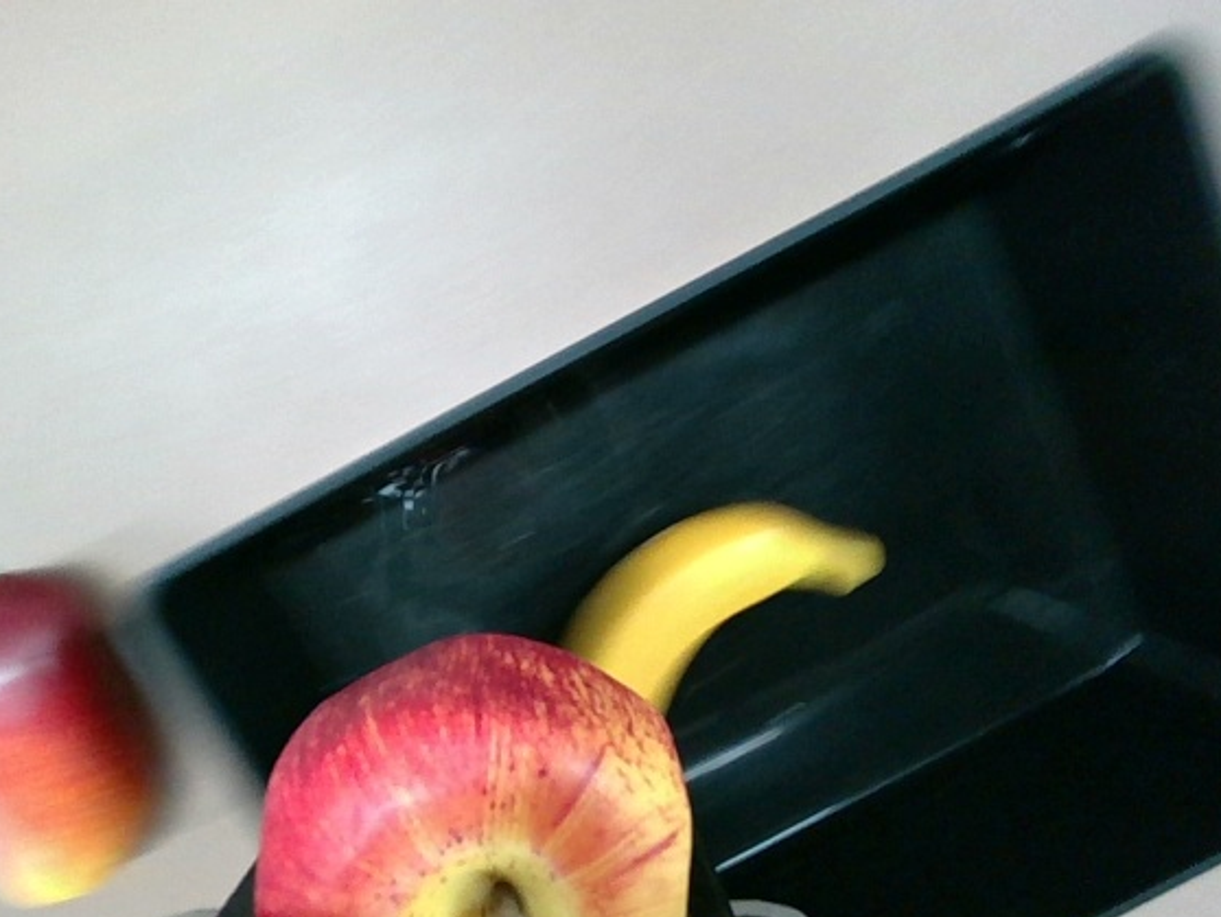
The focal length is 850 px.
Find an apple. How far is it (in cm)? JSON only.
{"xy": [475, 843], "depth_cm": 11.3}
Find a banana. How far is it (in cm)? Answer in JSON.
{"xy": [734, 556], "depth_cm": 30.5}
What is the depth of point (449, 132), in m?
0.30
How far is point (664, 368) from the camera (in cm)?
32.2
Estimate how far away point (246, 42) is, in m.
0.29
